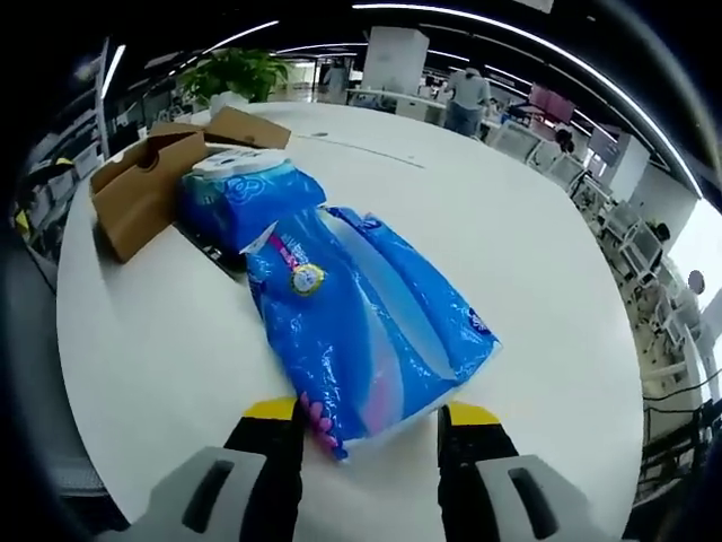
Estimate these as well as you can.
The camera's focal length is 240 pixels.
the blue plastic pack at (375, 338) width across - 8 cm
the blue plastic pack at (375, 338) range from camera - 9 cm
